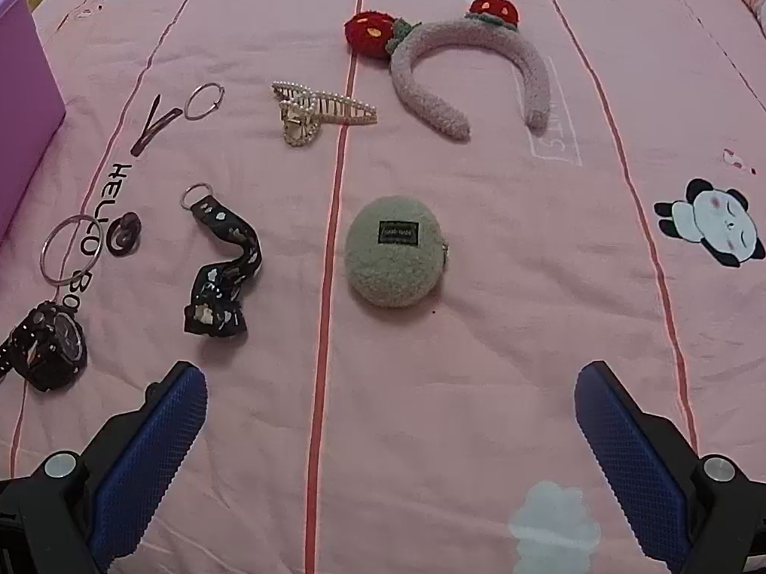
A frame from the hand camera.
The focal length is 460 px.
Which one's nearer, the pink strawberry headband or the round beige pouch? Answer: the round beige pouch
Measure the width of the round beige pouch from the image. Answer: approx. 6.7 centimetres
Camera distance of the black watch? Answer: approx. 25.6 centimetres
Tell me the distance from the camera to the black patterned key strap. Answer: approx. 30.3 centimetres
